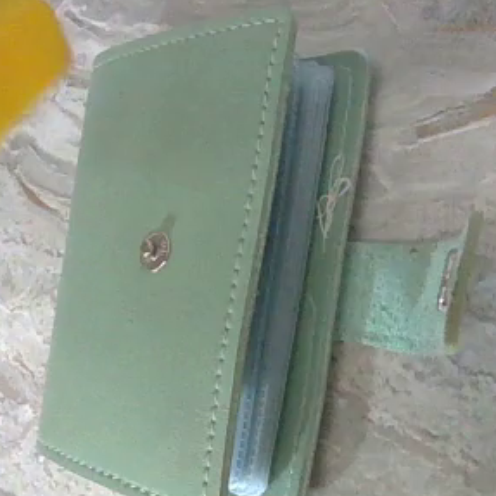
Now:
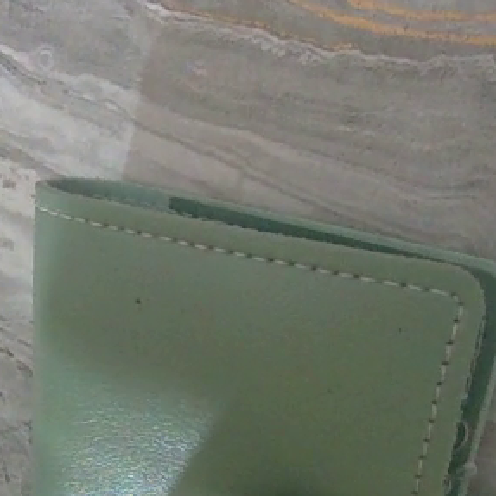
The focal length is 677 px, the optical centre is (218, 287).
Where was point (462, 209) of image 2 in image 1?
[346, 37]
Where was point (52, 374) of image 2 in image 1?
[87, 172]
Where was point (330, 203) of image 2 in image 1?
hidden
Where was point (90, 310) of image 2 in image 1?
[112, 116]
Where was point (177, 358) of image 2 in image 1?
[158, 128]
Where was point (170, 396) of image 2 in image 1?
[152, 156]
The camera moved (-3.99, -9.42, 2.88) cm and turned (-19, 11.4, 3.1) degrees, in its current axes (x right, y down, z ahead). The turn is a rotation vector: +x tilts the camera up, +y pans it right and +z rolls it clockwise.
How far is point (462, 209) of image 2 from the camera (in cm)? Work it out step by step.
In image 1: (346, 37)
Lens distortion: small
With the camera's turn undone = (346, 37) rotated by (19, -11.4, -3.1) degrees = (198, -263)
Parallax in y = -263 - 209 = -472 px
Pixels from centre = -263 - 287 = -550 px
Depth = (focal length × move down - pixels from centre × move ahead) / parallax = (677 × (-9.42) - (-550) × 2.88) / (-472) = (-6377.34 - (-1584)) / (-472) = -4793.34 / (-472) = 10.2 cm
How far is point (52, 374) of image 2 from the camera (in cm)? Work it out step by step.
In image 1: (87, 172)
Lens distortion: small
With the camera's turn undone = (87, 172) rotated by (19, -11.4, -3.1) degrees = (-103, -88)
Parallax in y = -88 - 374 = -462 px
Pixels from centre = -88 - 287 = -375 px
Depth = (focal length × move down - pixels from centre × move ahead) / parallax = (677 × (-9.42) - (-375) × 2.88) / (-462) = (-6377.34 - (-1080)) / (-462) = -5297.34 / (-462) = 11.5 cm
